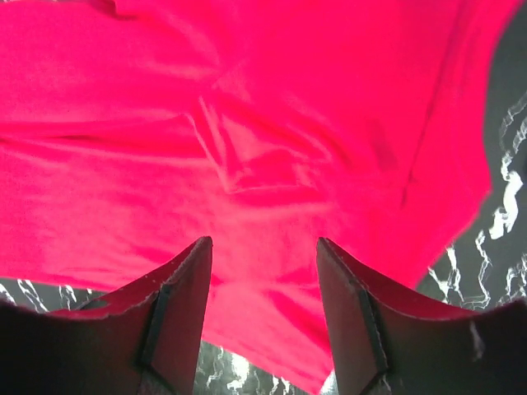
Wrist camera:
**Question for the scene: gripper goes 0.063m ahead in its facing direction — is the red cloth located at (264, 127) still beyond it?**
yes

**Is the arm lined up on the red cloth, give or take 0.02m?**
no

